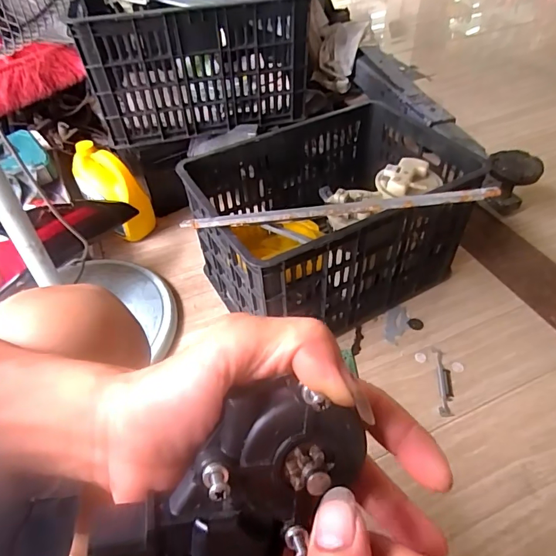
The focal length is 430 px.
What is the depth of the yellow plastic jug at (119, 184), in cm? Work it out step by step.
Edges: (74, 146), (153, 230)
Actual size ≈ 27.9 cm
Apparent size = √((153 - 74)² + (230 - 146)²) = 115 px
Distance from the camera = focal length × actual size / apparent size = 430 × 27.9 / 115 = 104.3 cm
